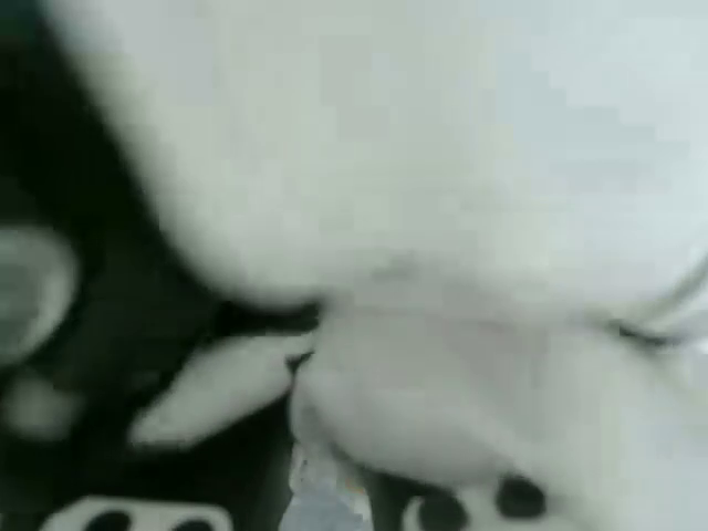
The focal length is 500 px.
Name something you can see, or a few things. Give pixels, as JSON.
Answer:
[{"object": "white shirt", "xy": [443, 166]}]

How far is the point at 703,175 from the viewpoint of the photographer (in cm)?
12.8

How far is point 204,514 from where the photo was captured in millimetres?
74
